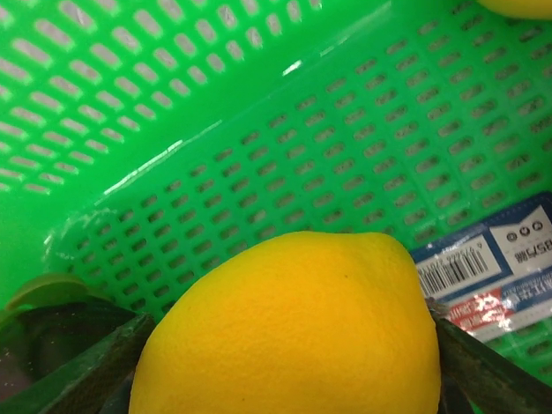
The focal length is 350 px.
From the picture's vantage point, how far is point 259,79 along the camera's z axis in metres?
0.116

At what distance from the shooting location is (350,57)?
4.57 inches

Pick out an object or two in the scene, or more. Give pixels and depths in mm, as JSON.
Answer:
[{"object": "yellow lemon", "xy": [294, 328], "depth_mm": 68}]

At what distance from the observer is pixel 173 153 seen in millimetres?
129

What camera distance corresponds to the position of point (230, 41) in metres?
0.102

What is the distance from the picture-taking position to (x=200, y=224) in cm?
12.8

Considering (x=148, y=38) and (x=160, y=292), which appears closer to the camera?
(x=148, y=38)

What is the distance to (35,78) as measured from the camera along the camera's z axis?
0.087m

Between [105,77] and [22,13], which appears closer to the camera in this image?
[22,13]

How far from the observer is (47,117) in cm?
9.8

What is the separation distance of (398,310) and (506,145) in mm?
71

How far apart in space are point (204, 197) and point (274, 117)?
0.128 feet

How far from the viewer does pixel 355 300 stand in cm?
7.2

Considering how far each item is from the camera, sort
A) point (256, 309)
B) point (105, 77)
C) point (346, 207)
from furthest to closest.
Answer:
point (346, 207) > point (105, 77) > point (256, 309)

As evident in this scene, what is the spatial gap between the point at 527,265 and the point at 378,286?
2.40 inches

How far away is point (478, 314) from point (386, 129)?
66mm

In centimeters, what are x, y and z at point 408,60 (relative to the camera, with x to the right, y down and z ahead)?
(4.4, -4.9, 11.4)

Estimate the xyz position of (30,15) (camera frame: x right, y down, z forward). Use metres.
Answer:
(-0.053, -0.042, 0.075)
